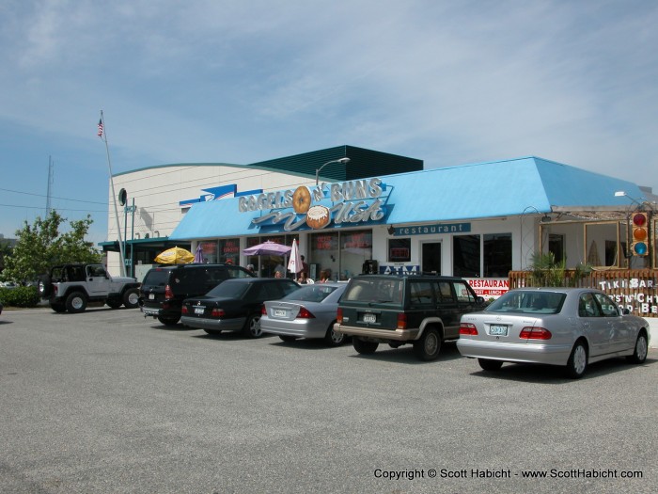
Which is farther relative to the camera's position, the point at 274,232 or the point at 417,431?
the point at 274,232

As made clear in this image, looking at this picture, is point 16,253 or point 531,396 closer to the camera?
point 531,396

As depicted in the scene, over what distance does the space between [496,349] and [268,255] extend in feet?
62.5

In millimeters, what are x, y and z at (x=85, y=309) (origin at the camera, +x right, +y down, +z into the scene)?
(-10091, 2567, 25781)

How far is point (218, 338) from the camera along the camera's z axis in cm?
1608

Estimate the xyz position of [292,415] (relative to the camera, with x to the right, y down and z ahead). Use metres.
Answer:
(-0.42, 1.97, 7.29)

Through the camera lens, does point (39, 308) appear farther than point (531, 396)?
Yes

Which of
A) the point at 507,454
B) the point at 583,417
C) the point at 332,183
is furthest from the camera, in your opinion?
the point at 332,183

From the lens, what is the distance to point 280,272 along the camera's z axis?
27.0 meters

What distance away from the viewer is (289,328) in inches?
540

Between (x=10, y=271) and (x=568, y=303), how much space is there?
99.7 feet

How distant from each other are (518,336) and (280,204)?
17586mm

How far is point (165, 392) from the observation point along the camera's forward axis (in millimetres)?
8586

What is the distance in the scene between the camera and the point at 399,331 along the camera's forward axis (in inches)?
456

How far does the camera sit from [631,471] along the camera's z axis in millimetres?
5281

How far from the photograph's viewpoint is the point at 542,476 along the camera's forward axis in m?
5.17

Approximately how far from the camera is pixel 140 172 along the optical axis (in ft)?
150

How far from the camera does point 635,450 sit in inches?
233

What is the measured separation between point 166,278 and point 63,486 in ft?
45.6

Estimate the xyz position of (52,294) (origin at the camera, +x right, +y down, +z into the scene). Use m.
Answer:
(-11.02, 1.87, 24.81)

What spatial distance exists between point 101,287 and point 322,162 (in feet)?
55.4

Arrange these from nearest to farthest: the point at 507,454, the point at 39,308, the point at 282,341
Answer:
1. the point at 507,454
2. the point at 282,341
3. the point at 39,308

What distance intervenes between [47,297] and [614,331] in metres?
21.8
